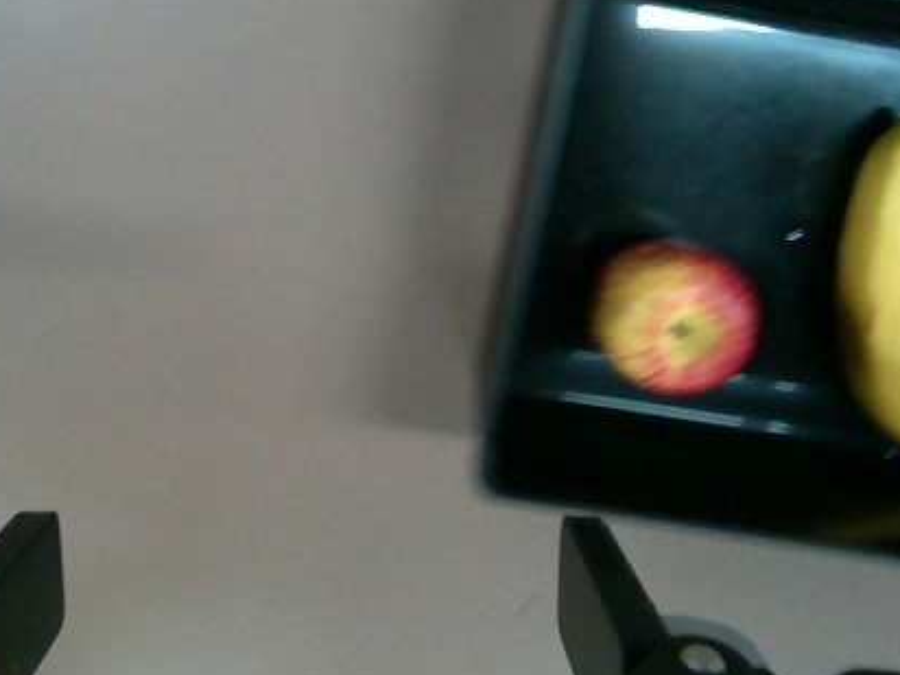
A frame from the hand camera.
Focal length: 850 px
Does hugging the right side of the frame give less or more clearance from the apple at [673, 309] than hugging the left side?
Less

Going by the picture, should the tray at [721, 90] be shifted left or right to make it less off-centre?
Left

